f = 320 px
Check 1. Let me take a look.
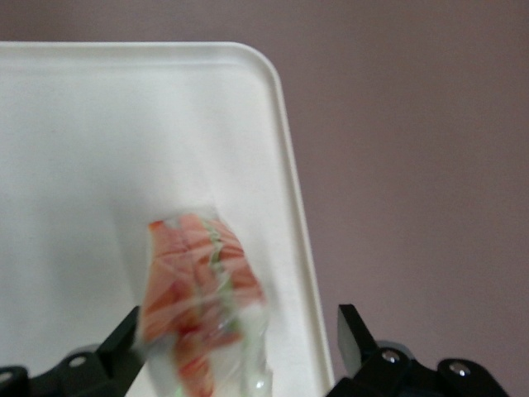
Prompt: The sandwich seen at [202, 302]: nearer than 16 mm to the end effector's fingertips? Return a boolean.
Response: False

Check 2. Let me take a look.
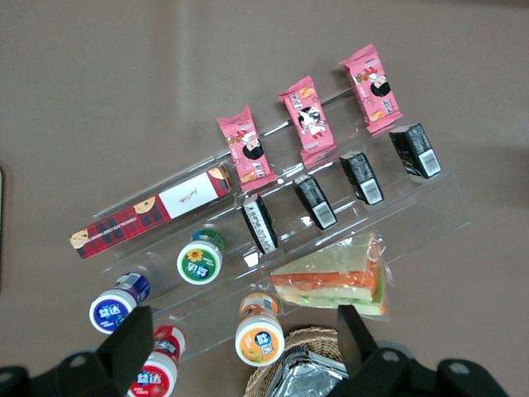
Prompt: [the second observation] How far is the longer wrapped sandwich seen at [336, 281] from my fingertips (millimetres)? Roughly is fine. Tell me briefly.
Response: My estimate: 214 mm.

